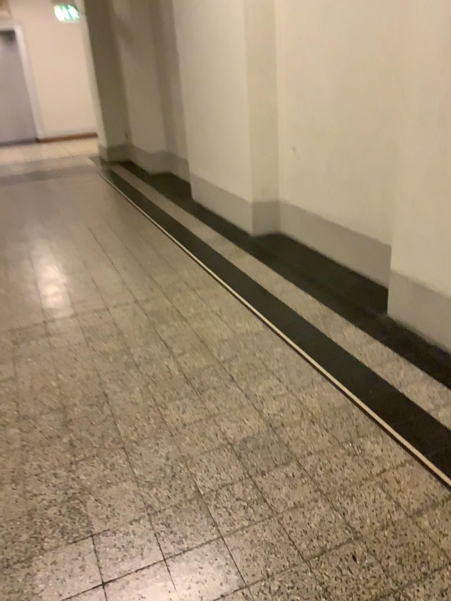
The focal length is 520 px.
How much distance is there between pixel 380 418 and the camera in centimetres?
217

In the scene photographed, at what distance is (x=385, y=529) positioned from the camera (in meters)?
1.69

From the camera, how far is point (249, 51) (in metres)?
4.03

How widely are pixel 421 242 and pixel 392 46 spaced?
3.57 ft

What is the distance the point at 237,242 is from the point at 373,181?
136cm

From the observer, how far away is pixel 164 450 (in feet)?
6.90

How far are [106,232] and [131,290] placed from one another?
1.40 m

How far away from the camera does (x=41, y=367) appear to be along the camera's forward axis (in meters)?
2.74

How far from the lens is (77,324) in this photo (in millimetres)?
3159

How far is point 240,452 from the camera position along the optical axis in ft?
6.74

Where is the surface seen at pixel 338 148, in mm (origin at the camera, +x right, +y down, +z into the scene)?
(777, -1044, 3510)

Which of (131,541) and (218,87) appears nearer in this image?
(131,541)

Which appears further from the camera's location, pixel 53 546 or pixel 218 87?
pixel 218 87

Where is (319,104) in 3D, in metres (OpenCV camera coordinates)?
(0.66, -1.38, 3.60)

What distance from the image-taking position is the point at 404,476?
188cm

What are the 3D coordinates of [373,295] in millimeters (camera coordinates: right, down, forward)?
(920, -32, 3217)

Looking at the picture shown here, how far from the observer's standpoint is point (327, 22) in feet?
10.8

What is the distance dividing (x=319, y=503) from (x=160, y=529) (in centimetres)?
55

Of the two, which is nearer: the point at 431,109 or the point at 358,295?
the point at 431,109

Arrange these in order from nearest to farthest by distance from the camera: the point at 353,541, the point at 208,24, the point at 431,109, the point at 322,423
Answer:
the point at 353,541, the point at 322,423, the point at 431,109, the point at 208,24

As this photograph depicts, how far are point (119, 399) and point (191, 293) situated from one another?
1176mm

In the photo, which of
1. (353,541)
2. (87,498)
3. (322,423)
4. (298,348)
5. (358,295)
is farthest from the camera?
(358,295)

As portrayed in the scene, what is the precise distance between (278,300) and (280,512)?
166 centimetres
